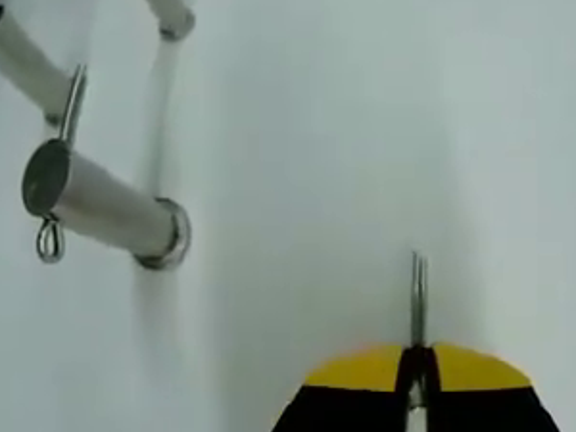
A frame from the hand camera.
**Question:** The cotter pin @ (419, 298) nearer to the lens than the spot at pixel (440, 62)? Return a boolean.
**Answer:** True

**Question:** whats closer to the camera the spot at pixel (400, 379) or the spot at pixel (521, 290)
**Answer:** The spot at pixel (400, 379).

**Question:** Please report the distance between the lens and the spot at pixel (398, 185). Use cm.
**Answer:** 13.8 centimetres.

